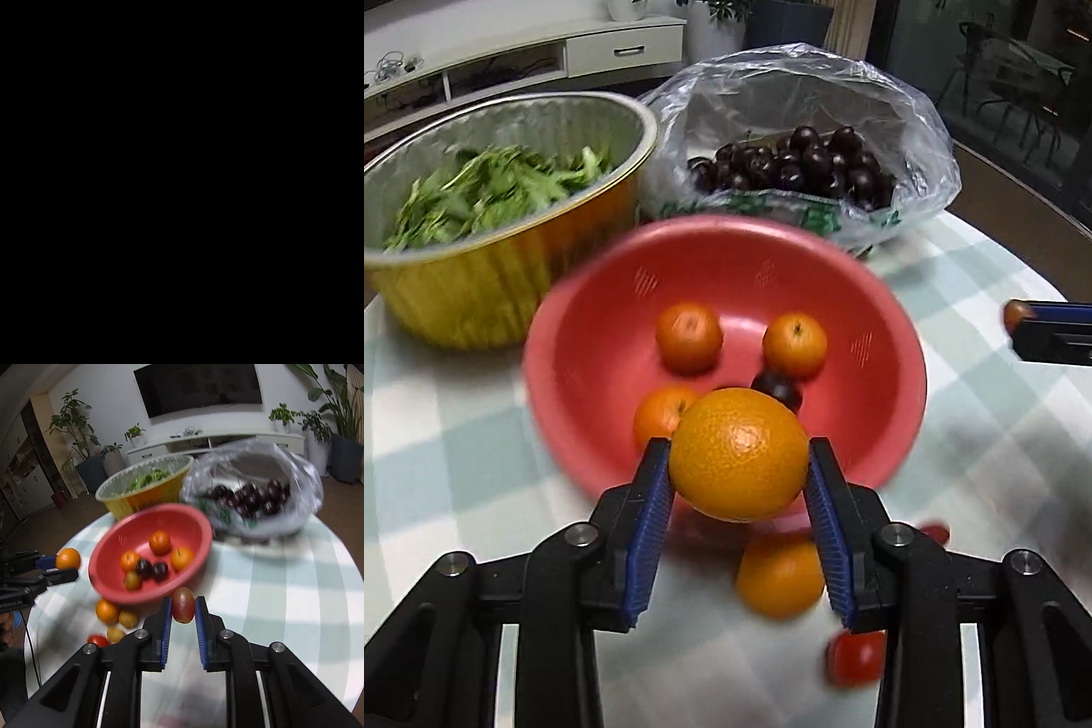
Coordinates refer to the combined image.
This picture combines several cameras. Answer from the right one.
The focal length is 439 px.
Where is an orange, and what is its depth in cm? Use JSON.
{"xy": [738, 454], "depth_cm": 10.1}
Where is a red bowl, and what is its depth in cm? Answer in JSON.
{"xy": [581, 376], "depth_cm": 21.7}
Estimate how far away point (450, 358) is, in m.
0.247
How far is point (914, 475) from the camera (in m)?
0.228
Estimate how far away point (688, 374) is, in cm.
25.9
